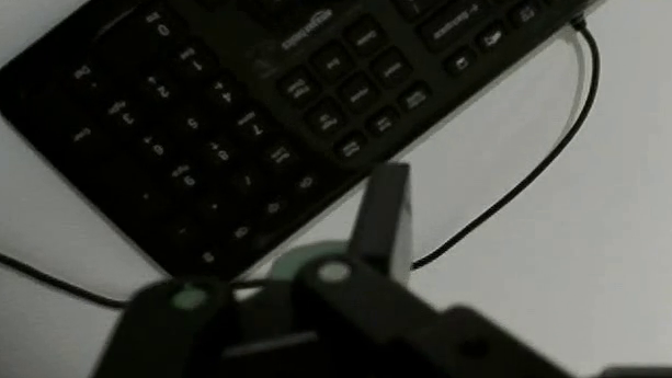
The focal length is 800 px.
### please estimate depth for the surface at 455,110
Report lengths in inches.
15.8 in

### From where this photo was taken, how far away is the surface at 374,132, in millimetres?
376 mm

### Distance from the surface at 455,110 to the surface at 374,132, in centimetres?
5.0 cm

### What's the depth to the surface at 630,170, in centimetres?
42.7 cm

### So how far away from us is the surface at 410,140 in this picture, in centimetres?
38.3 cm

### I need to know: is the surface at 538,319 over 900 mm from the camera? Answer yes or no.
no

